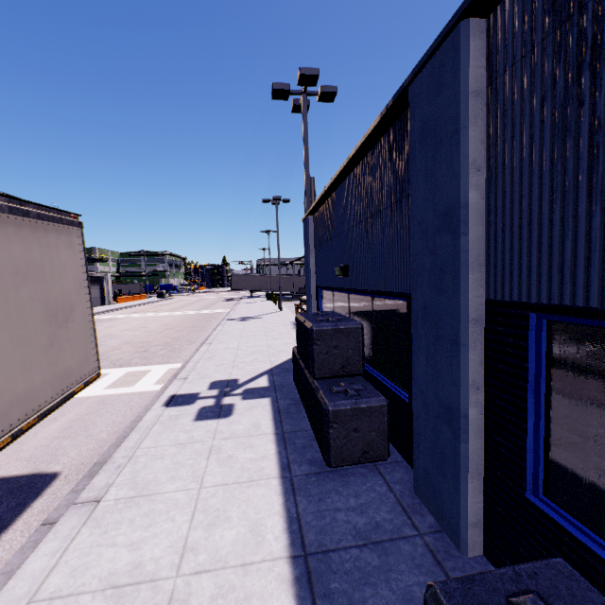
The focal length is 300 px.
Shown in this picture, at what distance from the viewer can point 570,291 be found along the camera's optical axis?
2.03 metres

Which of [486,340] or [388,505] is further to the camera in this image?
[388,505]

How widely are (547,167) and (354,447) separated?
394 centimetres

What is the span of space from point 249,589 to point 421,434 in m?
2.34

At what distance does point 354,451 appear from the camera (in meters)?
4.41

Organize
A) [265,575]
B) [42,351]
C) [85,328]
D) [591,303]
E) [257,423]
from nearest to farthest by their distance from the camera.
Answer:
[591,303] < [265,575] < [42,351] < [85,328] < [257,423]

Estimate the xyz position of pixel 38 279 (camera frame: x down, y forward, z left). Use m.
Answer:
(-0.31, 4.06, 3.55)

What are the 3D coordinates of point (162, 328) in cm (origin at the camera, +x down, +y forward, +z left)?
(182, 2117, 983)

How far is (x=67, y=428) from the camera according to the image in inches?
260

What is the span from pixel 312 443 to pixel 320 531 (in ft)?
5.86

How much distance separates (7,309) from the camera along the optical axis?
353 centimetres

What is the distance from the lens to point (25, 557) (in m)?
3.38

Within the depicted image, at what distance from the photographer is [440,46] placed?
2.91m

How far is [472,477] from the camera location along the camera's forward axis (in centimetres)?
291

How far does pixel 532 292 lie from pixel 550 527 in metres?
1.75

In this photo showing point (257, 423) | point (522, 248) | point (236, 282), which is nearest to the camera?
point (522, 248)

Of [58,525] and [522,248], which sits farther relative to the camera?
[58,525]

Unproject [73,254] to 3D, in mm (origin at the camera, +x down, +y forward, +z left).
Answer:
(-769, 4875, 3694)

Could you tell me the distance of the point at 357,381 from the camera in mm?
5215

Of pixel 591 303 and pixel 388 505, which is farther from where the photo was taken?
pixel 388 505

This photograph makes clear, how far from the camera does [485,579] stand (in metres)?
1.78

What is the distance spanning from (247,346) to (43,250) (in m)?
9.24

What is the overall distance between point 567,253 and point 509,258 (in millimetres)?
478
